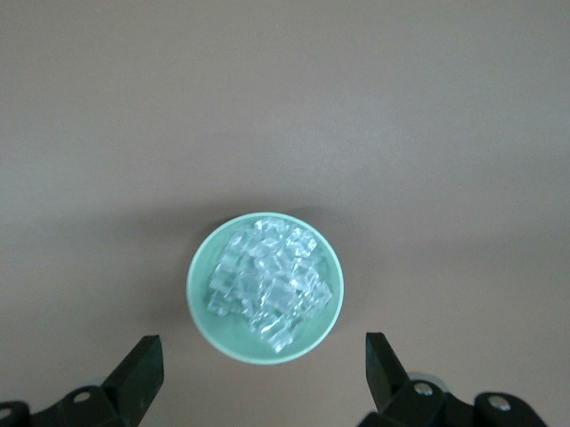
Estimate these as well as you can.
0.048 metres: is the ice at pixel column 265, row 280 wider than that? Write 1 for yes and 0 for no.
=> 1
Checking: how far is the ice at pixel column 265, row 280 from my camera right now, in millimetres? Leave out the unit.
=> 315
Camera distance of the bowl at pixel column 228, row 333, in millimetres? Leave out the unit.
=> 318
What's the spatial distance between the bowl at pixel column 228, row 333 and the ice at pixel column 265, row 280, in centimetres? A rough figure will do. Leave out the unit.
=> 6
